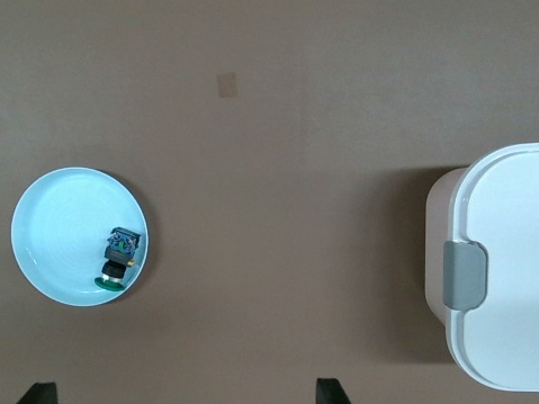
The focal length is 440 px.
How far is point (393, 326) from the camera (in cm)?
56.8
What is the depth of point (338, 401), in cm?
13.0
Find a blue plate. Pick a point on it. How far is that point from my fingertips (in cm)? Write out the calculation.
Where the fingertips would meet: pixel (189, 388), depth ~ 16.4 cm
Blue plate: pixel (68, 213), depth ~ 58.2 cm
Forward = object depth - fingertip depth = 58.2 - 16.4 = 41.8 cm
Right of the fingertips ~ -18.9 cm
Down from the fingertips ~ -7.6 cm
Distance = sqrt(forward**2 + right**2 + down**2) = sqrt(41.8**2 + (-18.9)**2 + (-7.6)**2) = 46.5 cm
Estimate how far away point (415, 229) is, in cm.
55.0
